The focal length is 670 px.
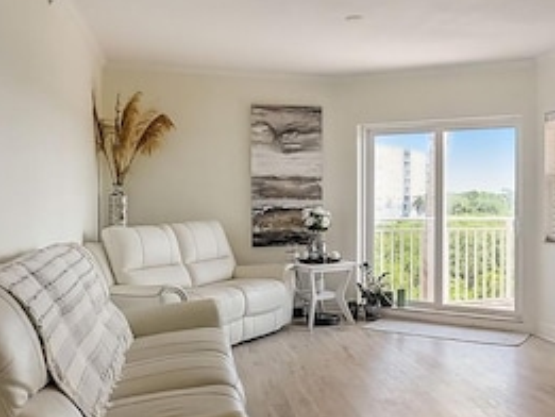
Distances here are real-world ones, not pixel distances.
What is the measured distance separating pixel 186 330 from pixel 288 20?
7.01ft

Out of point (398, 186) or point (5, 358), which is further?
point (398, 186)

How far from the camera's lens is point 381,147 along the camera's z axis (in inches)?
261

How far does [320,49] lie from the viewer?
17.7ft

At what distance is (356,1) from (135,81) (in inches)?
118

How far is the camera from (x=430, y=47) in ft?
17.0

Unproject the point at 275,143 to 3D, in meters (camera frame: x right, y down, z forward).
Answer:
(0.01, -0.65, 6.68)

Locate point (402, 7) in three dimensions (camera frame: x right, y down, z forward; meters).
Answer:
(0.80, -1.27, 4.05)

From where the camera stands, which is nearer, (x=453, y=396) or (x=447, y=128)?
(x=453, y=396)

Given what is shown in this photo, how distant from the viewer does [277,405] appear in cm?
402

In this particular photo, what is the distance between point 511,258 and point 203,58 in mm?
3311

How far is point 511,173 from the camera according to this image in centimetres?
583

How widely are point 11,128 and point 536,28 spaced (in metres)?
3.40

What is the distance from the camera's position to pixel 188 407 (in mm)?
2396

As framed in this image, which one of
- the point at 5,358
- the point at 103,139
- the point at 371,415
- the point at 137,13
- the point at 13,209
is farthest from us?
the point at 103,139

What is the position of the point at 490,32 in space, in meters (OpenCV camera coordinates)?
(1.56, -1.28, 4.63)

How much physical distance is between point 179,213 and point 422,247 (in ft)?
7.73

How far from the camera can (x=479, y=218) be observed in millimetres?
6102

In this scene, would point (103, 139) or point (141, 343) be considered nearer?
point (141, 343)

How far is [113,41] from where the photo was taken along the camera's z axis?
17.8ft

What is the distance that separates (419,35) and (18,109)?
2.82 metres

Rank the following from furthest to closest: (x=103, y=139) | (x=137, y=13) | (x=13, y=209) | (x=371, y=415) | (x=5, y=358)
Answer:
(x=103, y=139) > (x=137, y=13) > (x=371, y=415) > (x=13, y=209) > (x=5, y=358)

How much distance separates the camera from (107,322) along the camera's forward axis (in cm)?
329
